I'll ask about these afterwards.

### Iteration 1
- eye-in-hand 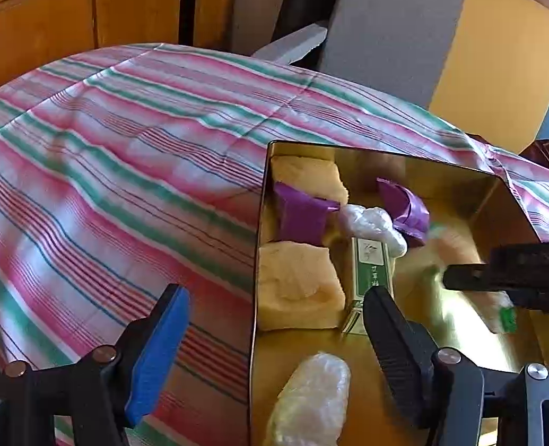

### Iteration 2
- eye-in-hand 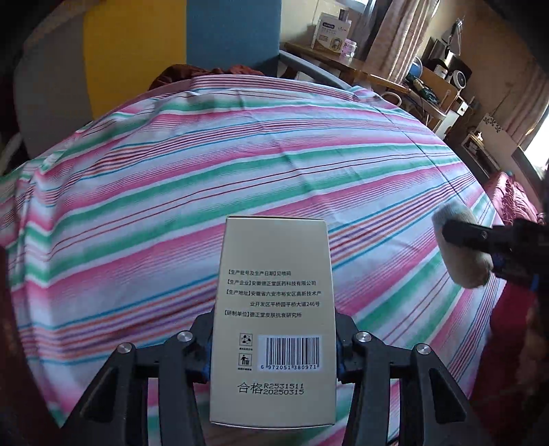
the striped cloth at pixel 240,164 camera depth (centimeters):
20.1
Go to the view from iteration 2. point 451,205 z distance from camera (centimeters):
12.2
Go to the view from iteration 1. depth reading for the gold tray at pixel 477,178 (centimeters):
31.5
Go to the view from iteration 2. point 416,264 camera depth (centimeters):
17.9
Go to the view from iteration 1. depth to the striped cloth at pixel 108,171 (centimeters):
30.9
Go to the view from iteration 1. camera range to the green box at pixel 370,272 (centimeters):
22.7
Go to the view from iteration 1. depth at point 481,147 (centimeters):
51.8
